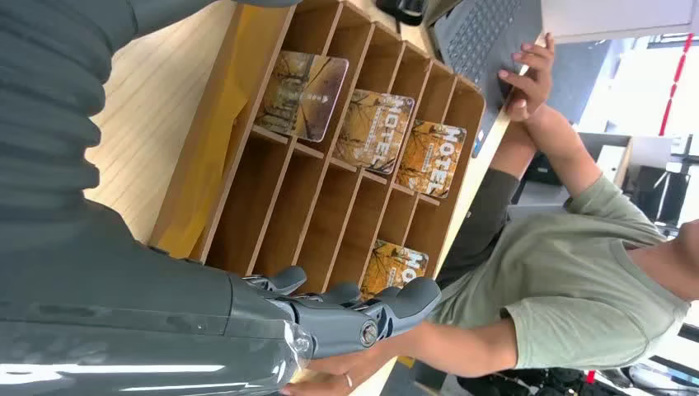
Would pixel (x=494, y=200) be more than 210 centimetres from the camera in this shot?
No
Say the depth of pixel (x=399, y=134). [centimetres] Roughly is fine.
25 centimetres
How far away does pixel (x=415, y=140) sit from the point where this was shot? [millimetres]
298 millimetres
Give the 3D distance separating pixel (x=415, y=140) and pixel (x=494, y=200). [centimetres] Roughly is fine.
72 centimetres
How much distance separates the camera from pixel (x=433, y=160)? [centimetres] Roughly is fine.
29 centimetres
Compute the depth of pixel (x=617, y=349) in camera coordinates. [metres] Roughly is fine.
0.65 metres
